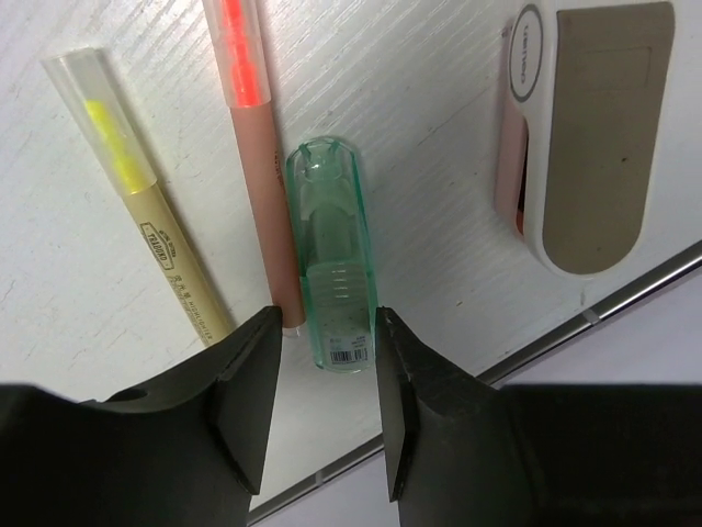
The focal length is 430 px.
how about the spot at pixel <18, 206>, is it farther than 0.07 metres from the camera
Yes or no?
Yes
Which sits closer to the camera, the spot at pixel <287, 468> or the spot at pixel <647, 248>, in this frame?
The spot at pixel <647, 248>
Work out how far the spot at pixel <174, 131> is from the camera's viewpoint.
0.126 metres
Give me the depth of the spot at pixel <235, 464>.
0.085 metres
